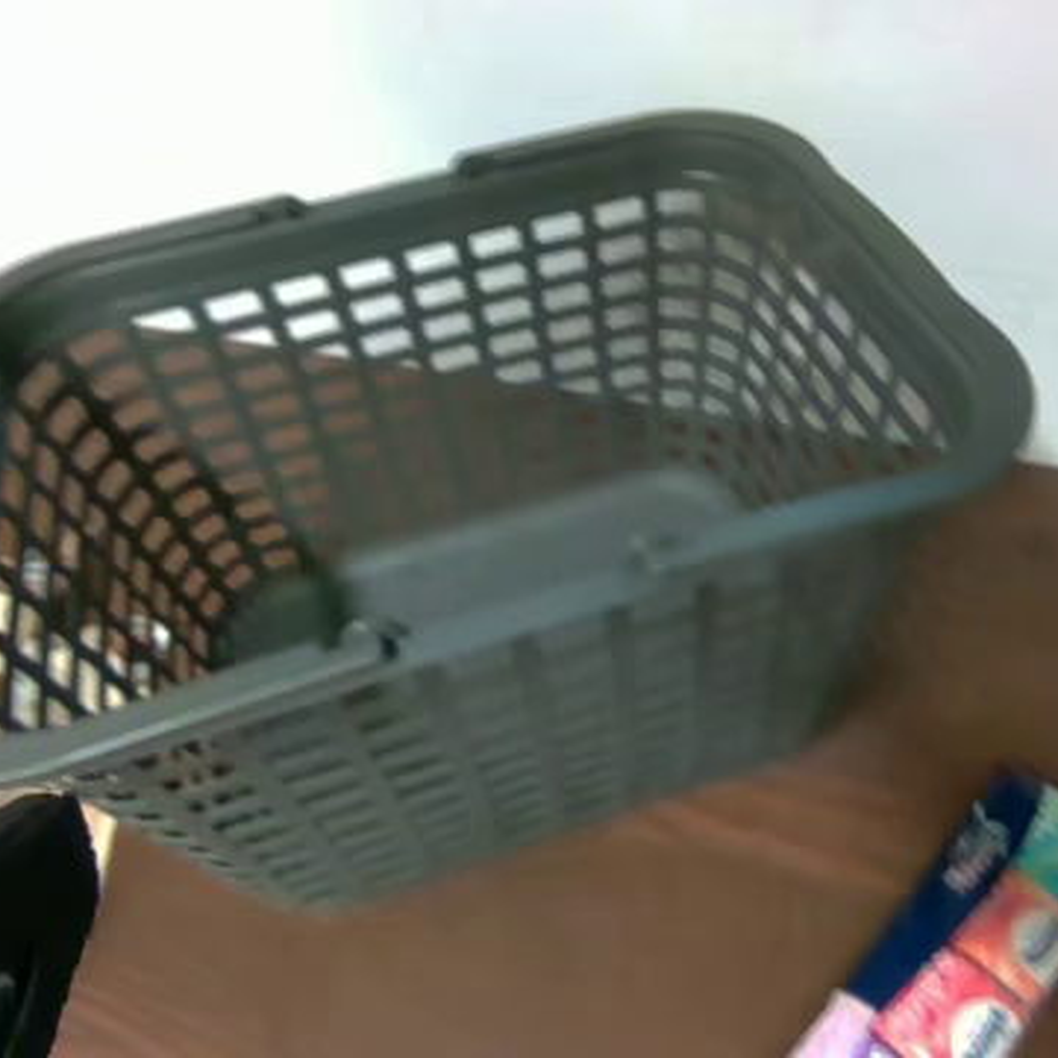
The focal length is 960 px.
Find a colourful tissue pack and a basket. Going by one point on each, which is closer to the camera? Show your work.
Colourful tissue pack: at (941, 997), depth ≈ 42.2 cm
Basket: at (418, 480), depth ≈ 62.5 cm
Depths: 42.2 < 62.5
Closer: colourful tissue pack
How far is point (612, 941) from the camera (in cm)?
50.5
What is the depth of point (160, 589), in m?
0.559
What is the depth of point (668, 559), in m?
0.316
